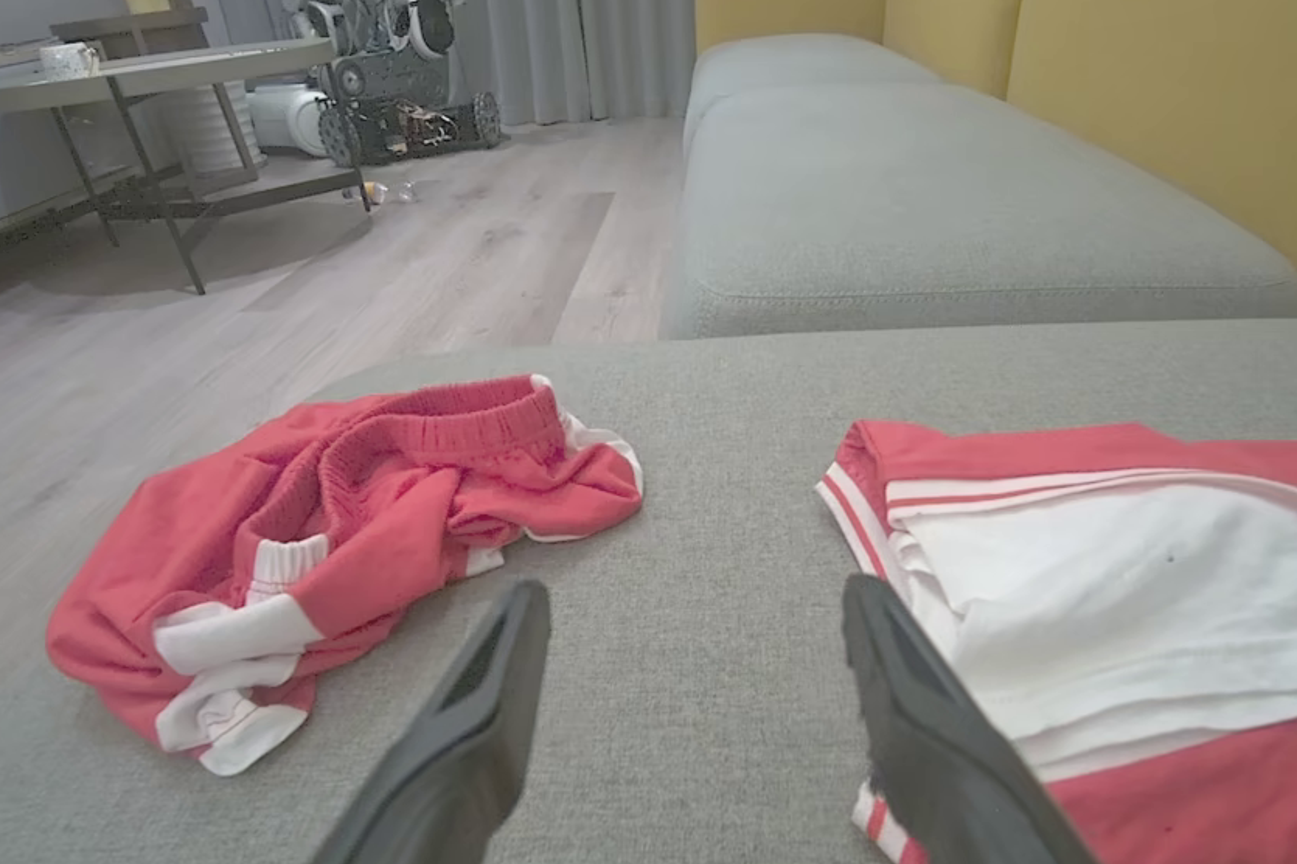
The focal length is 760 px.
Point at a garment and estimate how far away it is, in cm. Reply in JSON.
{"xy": [266, 558], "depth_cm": 23.6}
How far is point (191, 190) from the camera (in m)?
2.478
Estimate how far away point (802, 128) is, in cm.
103.9
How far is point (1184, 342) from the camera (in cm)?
42.1
